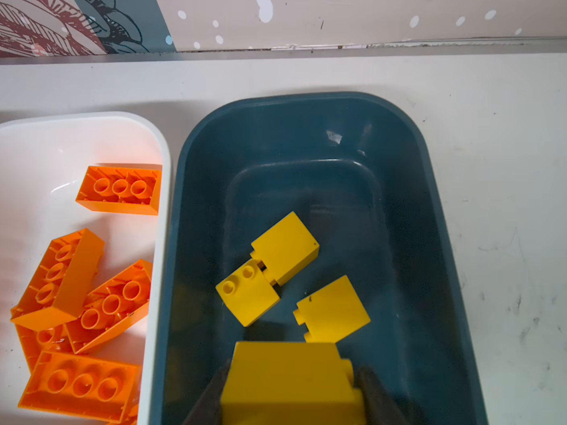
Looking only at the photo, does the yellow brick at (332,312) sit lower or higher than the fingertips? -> Higher
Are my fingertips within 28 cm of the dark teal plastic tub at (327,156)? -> Yes
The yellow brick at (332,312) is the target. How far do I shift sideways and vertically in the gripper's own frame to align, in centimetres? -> 2.6 cm to the right, then 4.1 cm down
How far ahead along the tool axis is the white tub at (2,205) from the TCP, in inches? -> About 5.4 in
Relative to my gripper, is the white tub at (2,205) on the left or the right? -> Left
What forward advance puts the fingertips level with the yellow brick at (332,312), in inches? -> About 2.8 in
